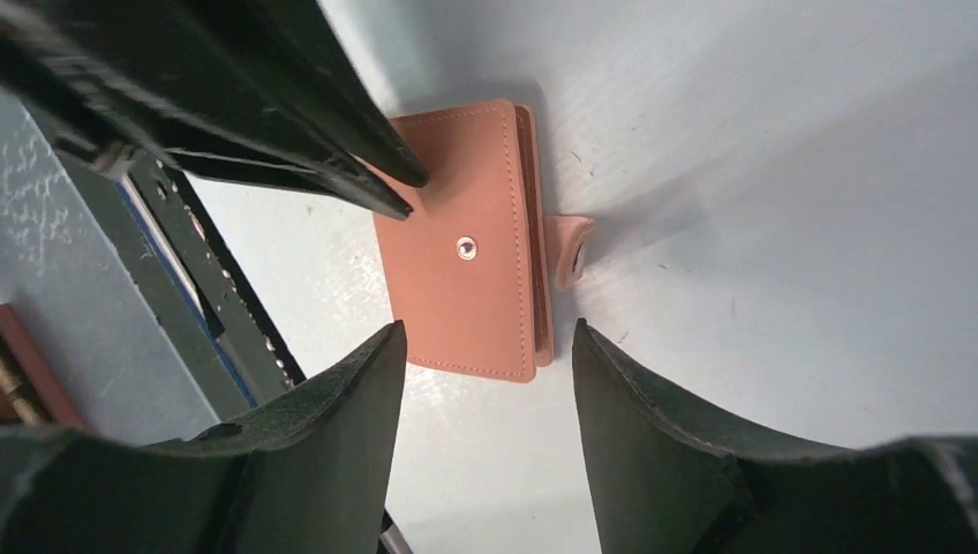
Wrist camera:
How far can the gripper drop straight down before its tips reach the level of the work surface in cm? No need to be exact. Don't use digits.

six centimetres

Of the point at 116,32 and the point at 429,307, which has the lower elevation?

the point at 429,307

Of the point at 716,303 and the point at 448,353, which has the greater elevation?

the point at 448,353

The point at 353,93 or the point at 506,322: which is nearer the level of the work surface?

the point at 506,322

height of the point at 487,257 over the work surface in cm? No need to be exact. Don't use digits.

two centimetres

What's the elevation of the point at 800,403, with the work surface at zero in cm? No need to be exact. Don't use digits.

zero centimetres

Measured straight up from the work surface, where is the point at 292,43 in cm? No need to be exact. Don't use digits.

seven centimetres

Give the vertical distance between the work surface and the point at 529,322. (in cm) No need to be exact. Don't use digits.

two centimetres

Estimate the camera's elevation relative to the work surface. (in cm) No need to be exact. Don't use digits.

seventeen centimetres

